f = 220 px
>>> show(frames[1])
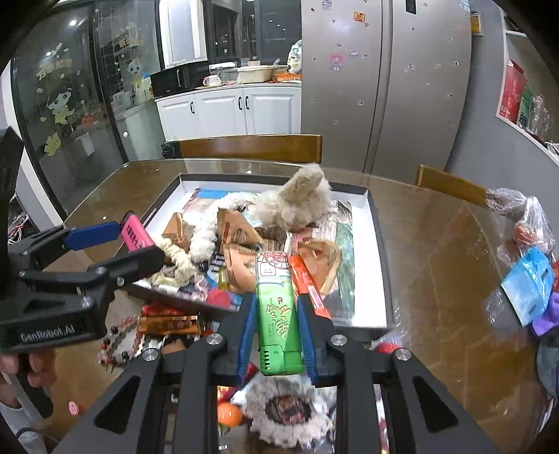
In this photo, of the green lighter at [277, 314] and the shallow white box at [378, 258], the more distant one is the shallow white box.
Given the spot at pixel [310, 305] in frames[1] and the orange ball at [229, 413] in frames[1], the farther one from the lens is the orange ball at [229, 413] in frames[1].
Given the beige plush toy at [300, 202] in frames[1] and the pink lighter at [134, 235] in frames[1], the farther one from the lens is the beige plush toy.
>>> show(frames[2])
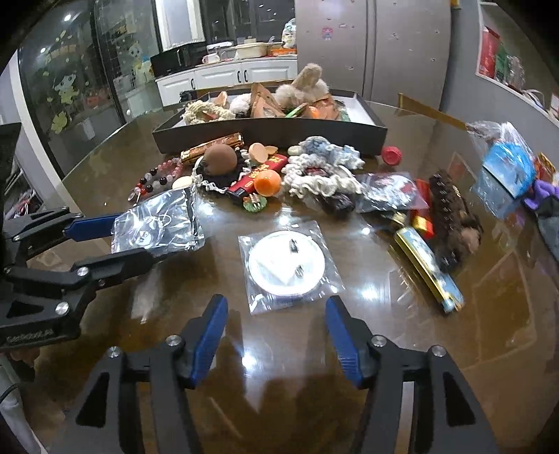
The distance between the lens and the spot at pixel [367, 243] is 16 cm.
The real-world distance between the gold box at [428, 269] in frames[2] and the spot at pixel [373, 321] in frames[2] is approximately 6 cm.
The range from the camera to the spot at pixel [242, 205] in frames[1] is 29 cm.
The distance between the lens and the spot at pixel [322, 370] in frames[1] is 7 cm.
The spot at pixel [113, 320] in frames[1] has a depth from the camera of 20 cm.
